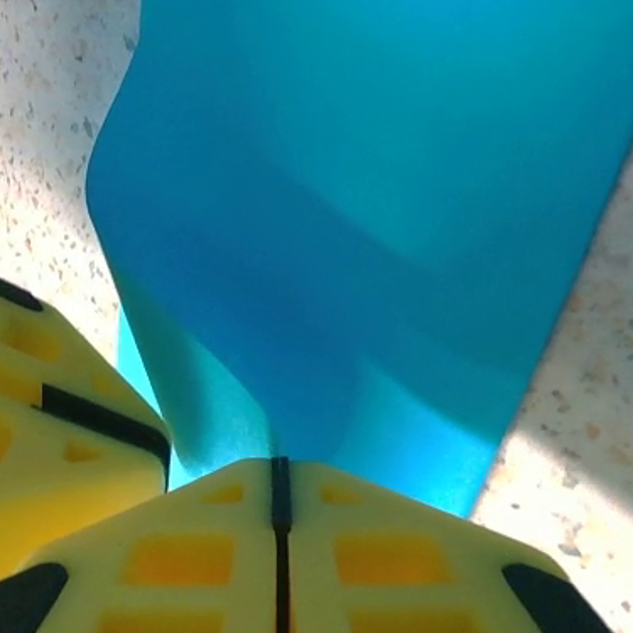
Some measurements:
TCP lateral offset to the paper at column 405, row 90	0.018 metres to the right
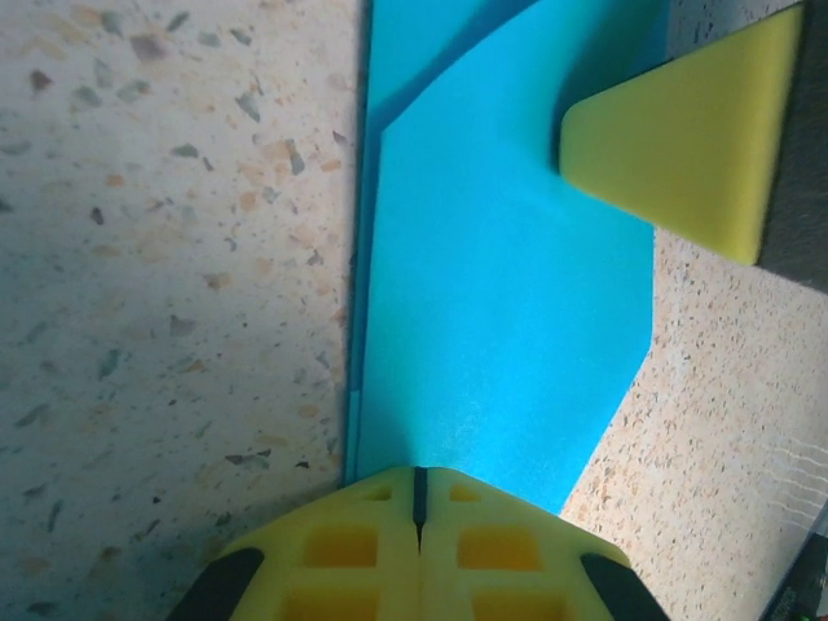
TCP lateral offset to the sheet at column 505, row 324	0.016 metres to the right
